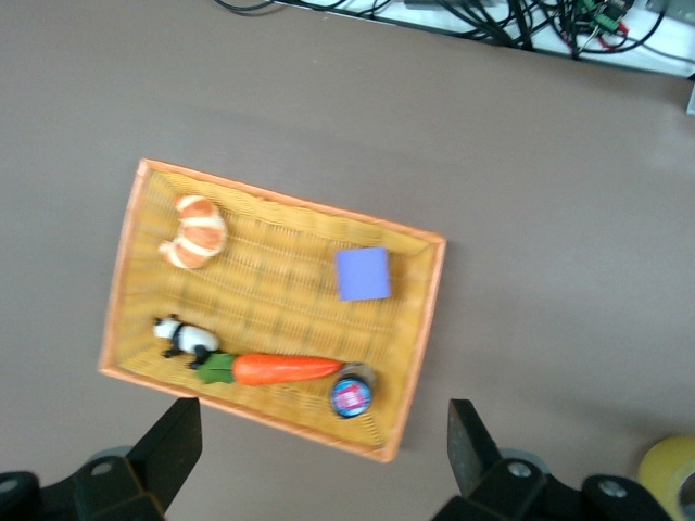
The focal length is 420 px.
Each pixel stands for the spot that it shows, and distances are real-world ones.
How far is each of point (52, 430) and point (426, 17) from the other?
2.597 ft

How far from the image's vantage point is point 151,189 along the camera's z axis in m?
0.544

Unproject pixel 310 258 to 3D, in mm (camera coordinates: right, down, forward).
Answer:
(-56, -9, 573)

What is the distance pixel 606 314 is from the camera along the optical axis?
54.6cm

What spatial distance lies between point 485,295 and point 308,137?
1.049 ft

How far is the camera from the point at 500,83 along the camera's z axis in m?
0.549

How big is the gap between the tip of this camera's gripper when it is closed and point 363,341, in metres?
0.405

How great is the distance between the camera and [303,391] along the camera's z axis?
1.889 feet

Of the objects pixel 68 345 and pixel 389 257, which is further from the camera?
pixel 68 345

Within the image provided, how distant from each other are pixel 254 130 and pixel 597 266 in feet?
1.617

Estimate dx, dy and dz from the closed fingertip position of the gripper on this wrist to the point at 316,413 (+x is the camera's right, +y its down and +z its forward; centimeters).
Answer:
(-3.5, 13.2, 38.8)

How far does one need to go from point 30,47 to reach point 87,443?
0.581 m

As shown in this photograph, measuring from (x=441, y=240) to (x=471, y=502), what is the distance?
42.2 centimetres

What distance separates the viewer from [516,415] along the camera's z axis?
559 mm

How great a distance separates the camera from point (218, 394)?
0.544 meters

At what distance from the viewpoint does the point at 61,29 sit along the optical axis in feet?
1.962

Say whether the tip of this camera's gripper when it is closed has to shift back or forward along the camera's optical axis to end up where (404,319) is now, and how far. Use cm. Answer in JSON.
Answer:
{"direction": "forward", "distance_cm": 37.5}

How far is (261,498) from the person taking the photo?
1.945 feet

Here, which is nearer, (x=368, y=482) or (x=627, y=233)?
(x=627, y=233)

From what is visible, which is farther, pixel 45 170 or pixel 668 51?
pixel 45 170

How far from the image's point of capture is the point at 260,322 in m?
0.581

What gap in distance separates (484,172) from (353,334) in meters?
0.278

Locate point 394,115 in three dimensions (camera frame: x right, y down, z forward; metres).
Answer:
(0.059, -0.200, 0.562)

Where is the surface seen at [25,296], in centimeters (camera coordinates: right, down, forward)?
(-48.0, 4.7, 61.5)

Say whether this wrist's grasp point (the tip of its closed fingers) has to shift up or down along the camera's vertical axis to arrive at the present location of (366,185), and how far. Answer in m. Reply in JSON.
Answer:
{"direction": "up", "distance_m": 0.170}
